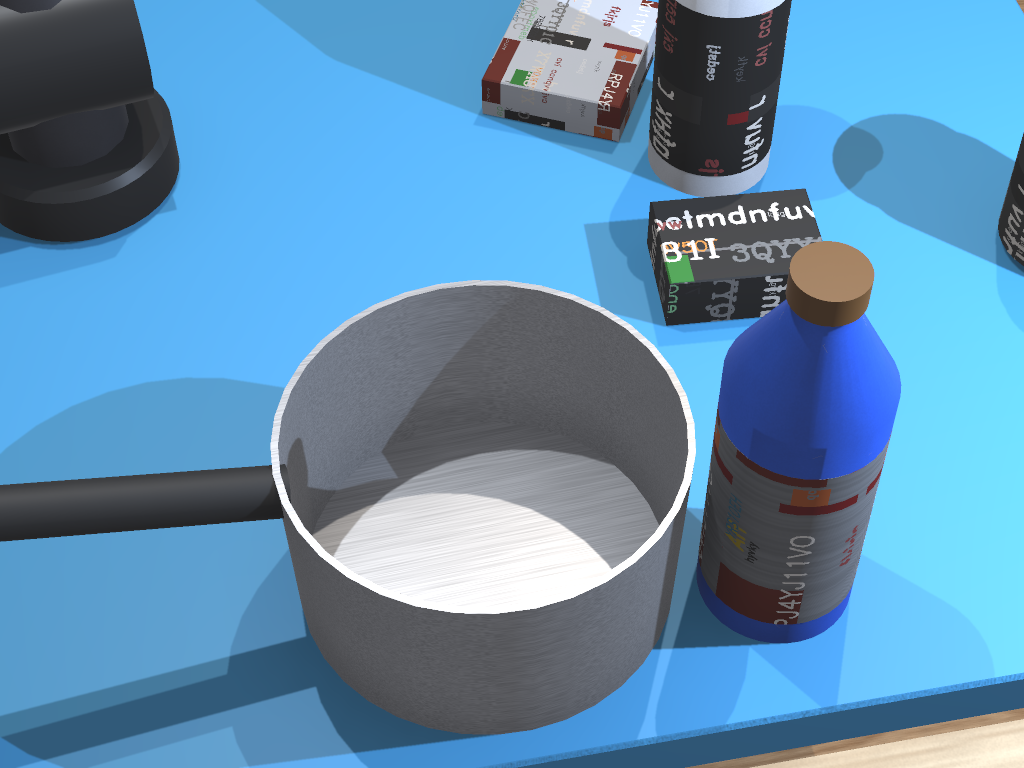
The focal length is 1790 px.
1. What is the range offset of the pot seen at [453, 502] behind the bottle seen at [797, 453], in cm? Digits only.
14.3
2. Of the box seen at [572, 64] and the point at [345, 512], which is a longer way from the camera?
box seen at [572, 64]
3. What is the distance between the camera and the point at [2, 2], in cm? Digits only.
83.9
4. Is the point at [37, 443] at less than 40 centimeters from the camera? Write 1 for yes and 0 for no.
0
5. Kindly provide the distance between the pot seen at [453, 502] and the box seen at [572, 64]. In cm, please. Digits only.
28.5
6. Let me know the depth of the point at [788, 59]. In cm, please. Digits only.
101.2
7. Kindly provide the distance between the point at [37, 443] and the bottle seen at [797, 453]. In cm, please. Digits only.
36.9
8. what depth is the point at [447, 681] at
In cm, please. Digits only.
70.5
